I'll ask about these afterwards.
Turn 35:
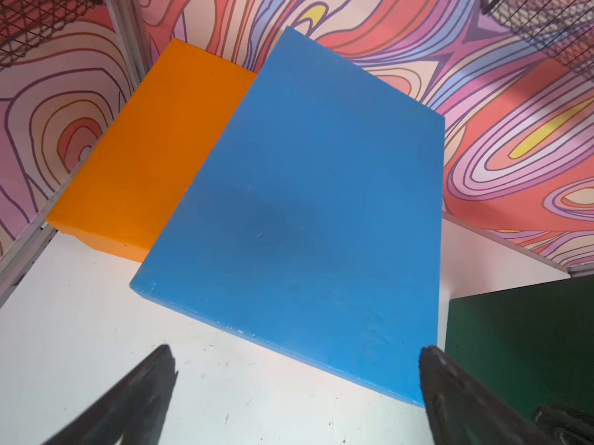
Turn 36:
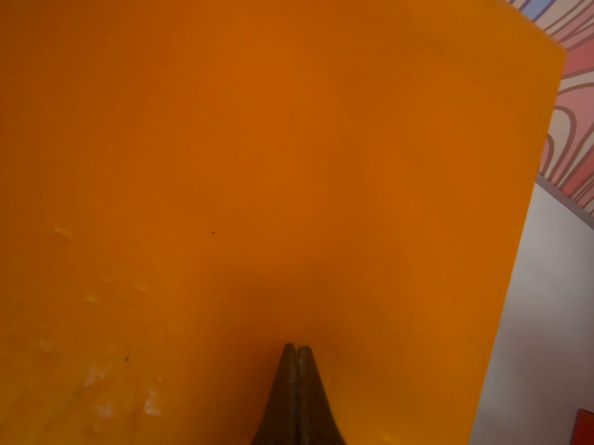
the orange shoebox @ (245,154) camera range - 10.5 centimeters
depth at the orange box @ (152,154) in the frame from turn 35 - 33.2 centimeters
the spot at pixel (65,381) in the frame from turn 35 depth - 31.5 centimeters
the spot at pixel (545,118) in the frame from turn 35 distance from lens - 42.0 centimeters
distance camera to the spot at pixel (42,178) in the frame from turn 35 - 39.8 centimeters
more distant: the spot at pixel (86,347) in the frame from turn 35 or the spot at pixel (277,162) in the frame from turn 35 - the spot at pixel (86,347) in the frame from turn 35
